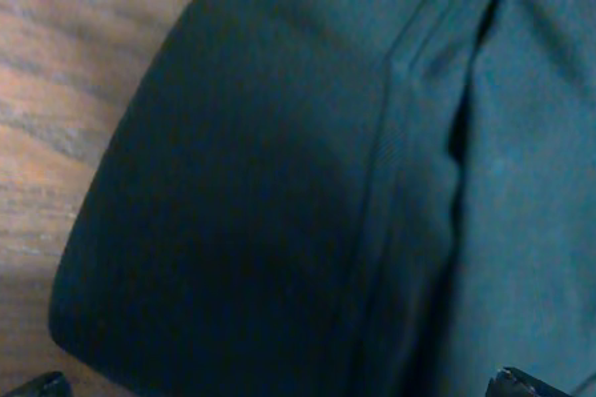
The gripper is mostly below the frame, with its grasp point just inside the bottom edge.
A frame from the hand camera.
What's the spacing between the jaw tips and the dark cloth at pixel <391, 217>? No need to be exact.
Roughly 0.06 m.

